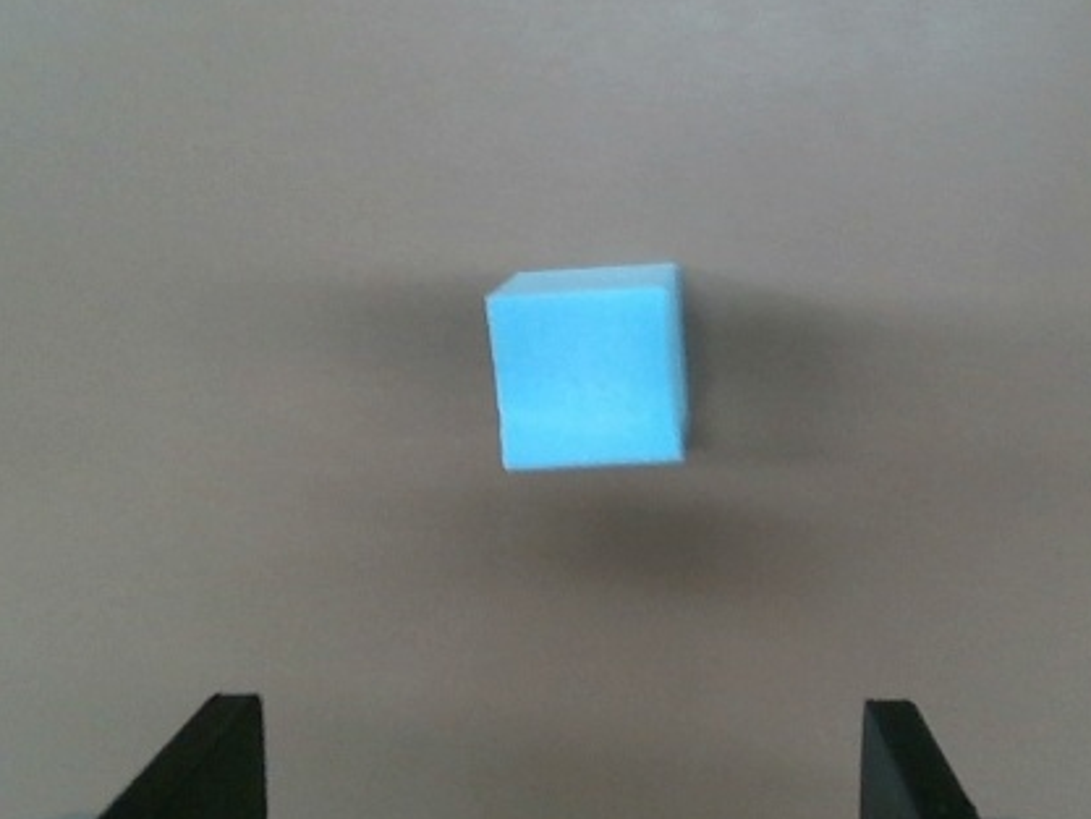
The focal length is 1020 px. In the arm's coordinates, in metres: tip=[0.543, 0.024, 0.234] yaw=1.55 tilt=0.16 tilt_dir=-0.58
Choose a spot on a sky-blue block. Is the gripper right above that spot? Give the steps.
Sky-blue block: pixel (584, 338)
Spot straight below the gripper: (643, 408)
Gap right in the image ≈ -0.018 m
Gap up in the image ≈ 0.023 m
Image right, in the arm's axes = (cos(yaw), sin(yaw)) = (cos(1.55), sin(1.55)) = (0.021, 1.000)
Image up, in the arm's axes = (-sin(yaw), cos(yaw)) = (-1.000, 0.021)
Move = gap right × image right + gap up × image up = -0.018 × (0.021, 1.000) + 0.023 × (-1.000, 0.021) = (-0.023, -0.018) m
Target = tip + move = (0.543, 0.024) + (-0.023, -0.018) = (0.520, 0.006) m
Distance to move = √((-0.023)² + (-0.018)²) = 0.029 m
Lined up (within 0.02 m)? 0.029 ≥ 0.02, so no
